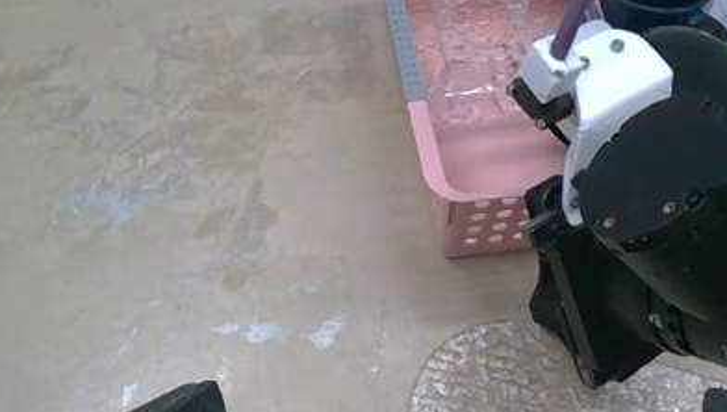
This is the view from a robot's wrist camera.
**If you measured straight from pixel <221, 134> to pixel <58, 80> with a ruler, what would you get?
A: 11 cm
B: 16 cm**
A: 11 cm

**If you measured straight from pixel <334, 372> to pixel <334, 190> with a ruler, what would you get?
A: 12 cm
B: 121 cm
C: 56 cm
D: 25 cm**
A: 12 cm

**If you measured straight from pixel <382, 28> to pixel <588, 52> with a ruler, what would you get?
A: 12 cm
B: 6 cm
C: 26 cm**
C: 26 cm

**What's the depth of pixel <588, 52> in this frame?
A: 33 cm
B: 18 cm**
A: 33 cm

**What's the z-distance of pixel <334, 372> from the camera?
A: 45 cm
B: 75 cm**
A: 45 cm

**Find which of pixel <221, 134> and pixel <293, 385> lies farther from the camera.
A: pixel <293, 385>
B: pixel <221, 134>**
B: pixel <221, 134>

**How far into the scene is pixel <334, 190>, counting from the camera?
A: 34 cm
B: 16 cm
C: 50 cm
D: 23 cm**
C: 50 cm

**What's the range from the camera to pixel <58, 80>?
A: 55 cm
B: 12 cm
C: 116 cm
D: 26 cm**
A: 55 cm

